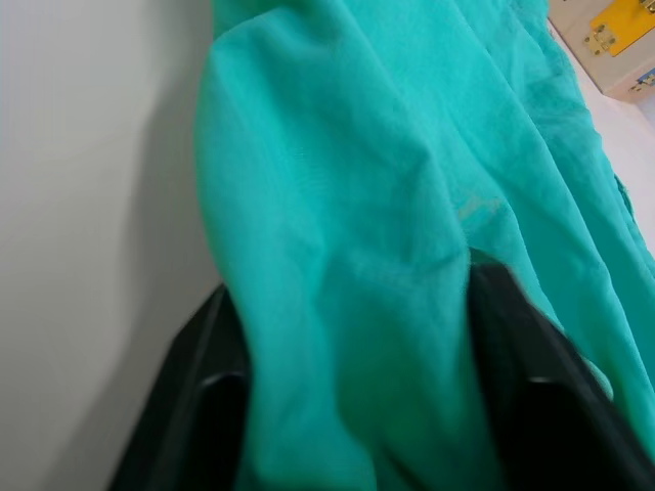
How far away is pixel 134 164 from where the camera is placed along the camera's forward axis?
92 millimetres

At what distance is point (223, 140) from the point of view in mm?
81

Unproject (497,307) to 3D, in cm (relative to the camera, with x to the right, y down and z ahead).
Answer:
(2.7, 1.1, 6.5)

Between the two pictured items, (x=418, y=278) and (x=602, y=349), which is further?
(x=602, y=349)

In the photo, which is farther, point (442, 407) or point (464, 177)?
point (464, 177)

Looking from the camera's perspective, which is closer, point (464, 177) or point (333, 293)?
point (333, 293)

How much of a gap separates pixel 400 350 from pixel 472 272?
0.063ft

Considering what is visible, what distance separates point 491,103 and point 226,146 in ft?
0.297

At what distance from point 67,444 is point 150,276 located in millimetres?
33

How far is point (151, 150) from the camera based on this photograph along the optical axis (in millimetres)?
94

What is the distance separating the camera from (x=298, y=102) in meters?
0.088

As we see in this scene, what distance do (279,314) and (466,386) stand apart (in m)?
0.033

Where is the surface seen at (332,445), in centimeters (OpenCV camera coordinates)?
(0.0, 3.4, 6.6)

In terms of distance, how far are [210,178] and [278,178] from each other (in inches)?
0.53

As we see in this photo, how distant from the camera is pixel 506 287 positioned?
0.225ft

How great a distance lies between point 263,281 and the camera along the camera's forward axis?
0.070 meters

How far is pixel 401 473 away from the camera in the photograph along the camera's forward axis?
68 mm

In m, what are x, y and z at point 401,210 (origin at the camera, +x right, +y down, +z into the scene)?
(0.014, -0.006, 0.080)

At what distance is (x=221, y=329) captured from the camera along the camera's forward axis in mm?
65

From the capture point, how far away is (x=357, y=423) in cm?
6.9

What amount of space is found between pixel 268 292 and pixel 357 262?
18mm
